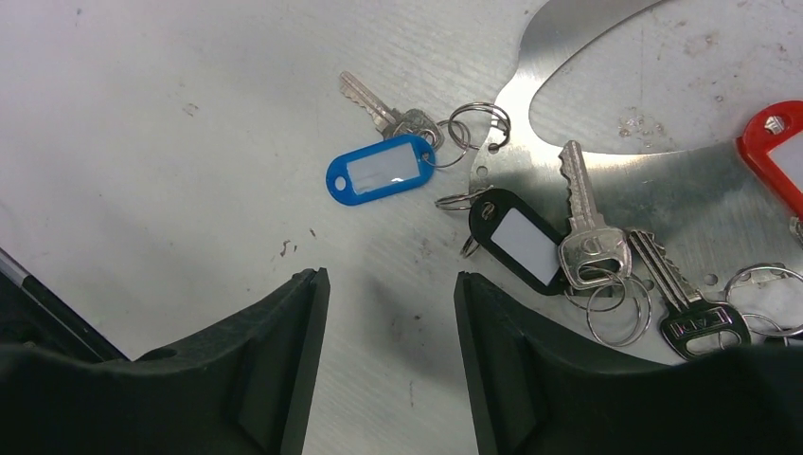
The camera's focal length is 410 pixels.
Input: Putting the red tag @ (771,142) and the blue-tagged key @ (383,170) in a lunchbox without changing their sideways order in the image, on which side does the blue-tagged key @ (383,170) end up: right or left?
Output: Left.
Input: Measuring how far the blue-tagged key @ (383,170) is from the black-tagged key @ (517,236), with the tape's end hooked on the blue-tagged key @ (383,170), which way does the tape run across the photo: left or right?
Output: Right.
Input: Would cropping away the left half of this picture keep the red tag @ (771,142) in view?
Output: Yes.
